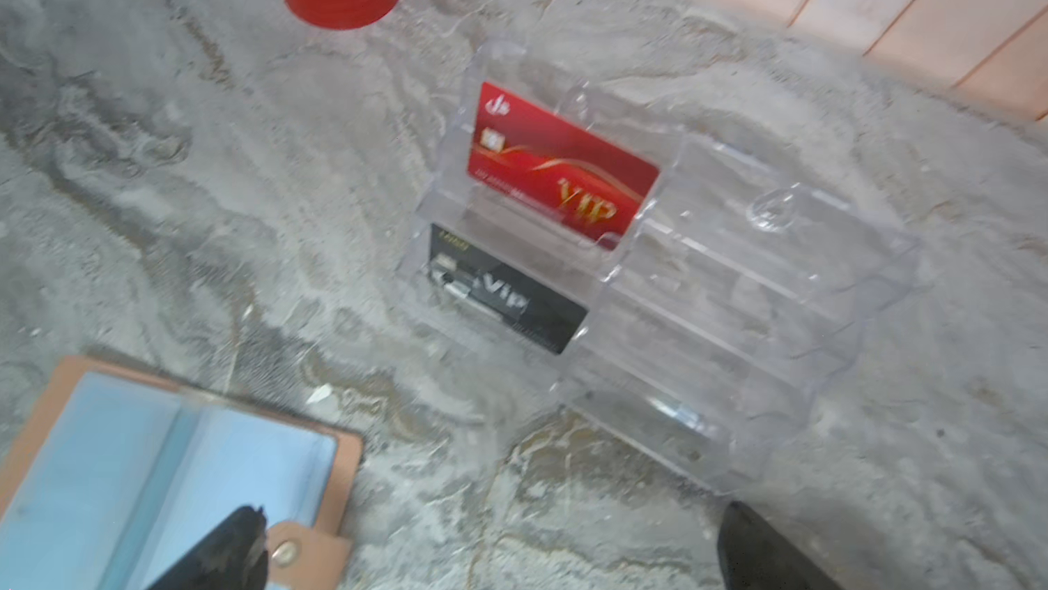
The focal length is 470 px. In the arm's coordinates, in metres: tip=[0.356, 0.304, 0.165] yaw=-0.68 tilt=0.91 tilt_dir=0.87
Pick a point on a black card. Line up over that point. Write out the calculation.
Black card: at (509, 297)
Spot straight below the gripper: (489, 516)
Gap right in the image ~ 0.009 m
Gap up in the image ~ 0.097 m
Image right, in the arm's axes = (cos(yaw), sin(yaw)) = (cos(-0.68), sin(-0.68)) = (0.778, -0.629)
Image up, in the arm's axes = (-sin(yaw), cos(yaw)) = (0.629, 0.778)
Move = gap right * image right + gap up * image up = 0.009 * (0.778, -0.629) + 0.097 * (0.629, 0.778) = (0.068, 0.070) m
Goal = tip + move = (0.356, 0.304) + (0.068, 0.070) = (0.424, 0.374) m
Distance to move = sqrt(0.068**2 + 0.070**2) = 0.098 m
Lined up before moving (within 0.02 m)? 0.098 >= 0.02, so no
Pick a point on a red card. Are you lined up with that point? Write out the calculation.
Red card: at (561, 171)
Spot straight below the gripper: (489, 516)
Gap right in the image ~ 0.032 m
Gap up in the image ~ 0.140 m
Image right, in the arm's axes = (cos(yaw), sin(yaw)) = (cos(-0.68), sin(-0.68)) = (0.778, -0.629)
Image up, in the arm's axes = (-sin(yaw), cos(yaw)) = (0.629, 0.778)
Move = gap right * image right + gap up * image up = 0.032 * (0.778, -0.629) + 0.140 * (0.629, 0.778) = (0.113, 0.089) m
Goal = tip + move = (0.356, 0.304) + (0.113, 0.089) = (0.469, 0.393) m
Distance to move = sqrt(0.113**2 + 0.089**2) = 0.144 m
Lined up (within 0.02 m)? 0.144 >= 0.02, so no
